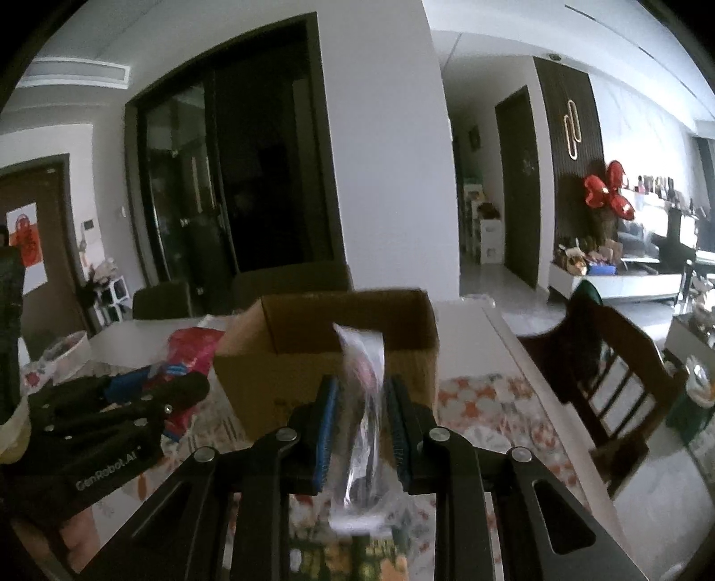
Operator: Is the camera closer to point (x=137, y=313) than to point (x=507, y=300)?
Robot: yep
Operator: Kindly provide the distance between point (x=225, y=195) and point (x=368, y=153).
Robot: around 0.92 metres
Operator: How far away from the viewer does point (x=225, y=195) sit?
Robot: around 1.45 metres
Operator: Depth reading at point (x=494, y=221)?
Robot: around 3.04 metres
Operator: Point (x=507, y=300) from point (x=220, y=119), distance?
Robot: around 2.68 metres
